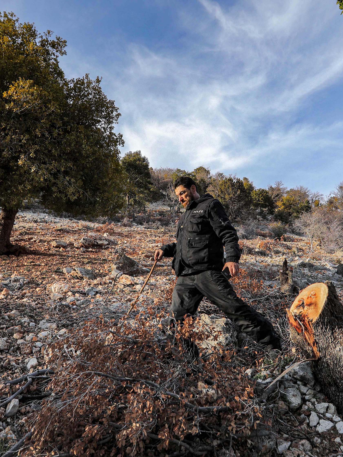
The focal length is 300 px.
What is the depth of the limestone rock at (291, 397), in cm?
253.9
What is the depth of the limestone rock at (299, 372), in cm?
273.4
